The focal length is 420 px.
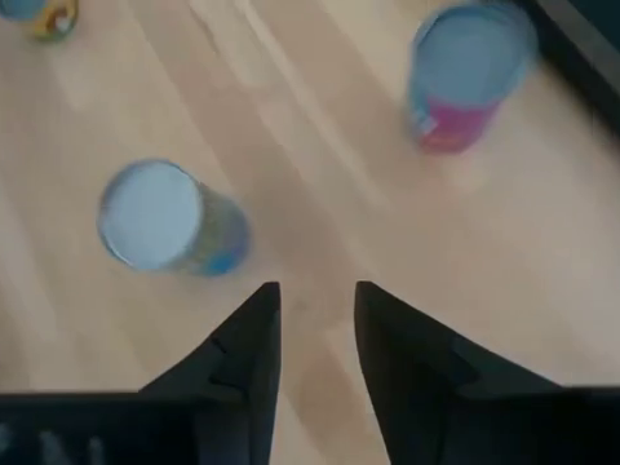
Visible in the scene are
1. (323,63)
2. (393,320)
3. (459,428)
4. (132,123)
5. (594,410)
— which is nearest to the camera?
(594,410)

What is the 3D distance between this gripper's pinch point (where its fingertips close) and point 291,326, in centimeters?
21.1

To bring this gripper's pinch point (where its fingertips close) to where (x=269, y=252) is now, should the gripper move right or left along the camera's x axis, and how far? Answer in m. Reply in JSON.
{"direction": "left", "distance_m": 0.035}

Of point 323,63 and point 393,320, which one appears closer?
point 393,320

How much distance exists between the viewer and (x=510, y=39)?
23.1cm

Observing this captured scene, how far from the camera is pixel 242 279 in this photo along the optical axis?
0.324 meters

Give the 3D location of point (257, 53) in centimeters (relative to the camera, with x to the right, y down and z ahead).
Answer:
(-4.4, -15.0, 34.5)

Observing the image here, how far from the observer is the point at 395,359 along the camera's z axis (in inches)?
3.34

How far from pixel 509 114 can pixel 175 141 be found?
26.1 centimetres

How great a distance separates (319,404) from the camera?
0.302 meters

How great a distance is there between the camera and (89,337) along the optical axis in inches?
13.45

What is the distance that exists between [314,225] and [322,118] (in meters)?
0.085

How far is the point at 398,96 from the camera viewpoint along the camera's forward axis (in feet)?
1.049

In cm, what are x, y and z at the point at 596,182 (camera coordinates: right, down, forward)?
(19.0, -3.3, 28.9)

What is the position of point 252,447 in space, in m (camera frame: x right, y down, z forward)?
(-0.009, 0.032, 0.062)

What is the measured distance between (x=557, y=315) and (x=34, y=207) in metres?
0.432

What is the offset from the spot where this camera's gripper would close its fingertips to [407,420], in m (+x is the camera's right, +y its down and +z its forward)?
(0.015, 0.018, -0.029)

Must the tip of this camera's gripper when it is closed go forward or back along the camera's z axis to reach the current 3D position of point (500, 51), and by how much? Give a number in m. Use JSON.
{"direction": "forward", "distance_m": 0.122}

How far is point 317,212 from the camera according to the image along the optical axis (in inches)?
12.59

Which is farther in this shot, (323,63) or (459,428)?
(323,63)

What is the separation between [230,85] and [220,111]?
0.078ft

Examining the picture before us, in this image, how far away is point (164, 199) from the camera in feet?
0.776

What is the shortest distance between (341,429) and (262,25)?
0.324 metres

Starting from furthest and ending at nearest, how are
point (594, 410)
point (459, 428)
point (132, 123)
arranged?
1. point (132, 123)
2. point (459, 428)
3. point (594, 410)

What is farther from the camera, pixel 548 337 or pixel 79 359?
pixel 79 359

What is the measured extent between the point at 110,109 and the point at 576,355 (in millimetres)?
410

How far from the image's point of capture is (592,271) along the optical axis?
0.927 feet
